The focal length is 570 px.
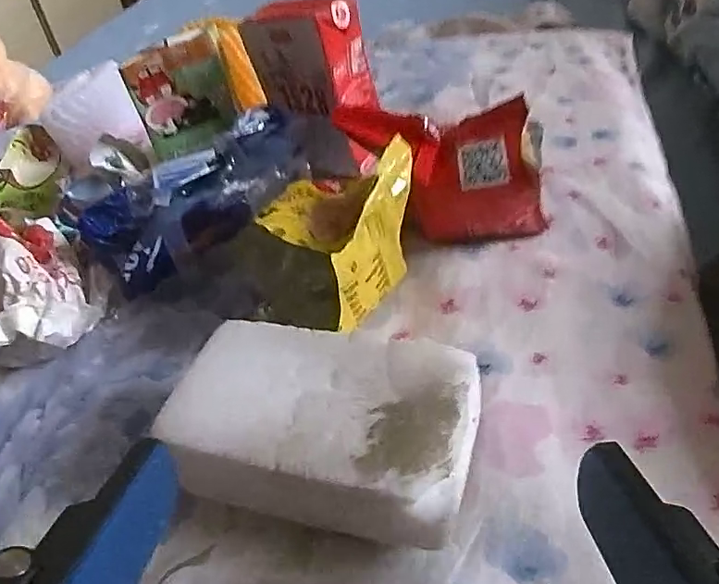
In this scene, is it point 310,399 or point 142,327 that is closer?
point 310,399

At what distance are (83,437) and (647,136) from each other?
11.47 inches

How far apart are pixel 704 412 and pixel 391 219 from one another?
0.374 feet

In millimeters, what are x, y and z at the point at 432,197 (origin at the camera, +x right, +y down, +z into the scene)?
(25, -32, 190)

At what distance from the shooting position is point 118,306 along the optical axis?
238mm

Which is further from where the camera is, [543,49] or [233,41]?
[543,49]

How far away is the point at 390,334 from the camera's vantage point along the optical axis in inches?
7.51

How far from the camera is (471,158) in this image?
0.182 m

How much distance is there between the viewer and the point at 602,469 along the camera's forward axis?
3.68 inches

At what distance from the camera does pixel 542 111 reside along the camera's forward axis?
0.278 m

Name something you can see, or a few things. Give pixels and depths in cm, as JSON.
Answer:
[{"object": "white sponge block", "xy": [324, 432], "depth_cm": 13.2}]

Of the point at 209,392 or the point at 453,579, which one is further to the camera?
the point at 209,392

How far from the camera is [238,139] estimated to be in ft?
0.736

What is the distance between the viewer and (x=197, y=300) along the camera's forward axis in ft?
0.755

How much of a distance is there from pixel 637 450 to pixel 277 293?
0.402ft

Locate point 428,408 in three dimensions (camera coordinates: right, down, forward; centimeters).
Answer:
(1.6, 2.8, 13.2)

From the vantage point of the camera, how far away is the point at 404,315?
0.195 m

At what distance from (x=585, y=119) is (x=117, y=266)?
23.3cm
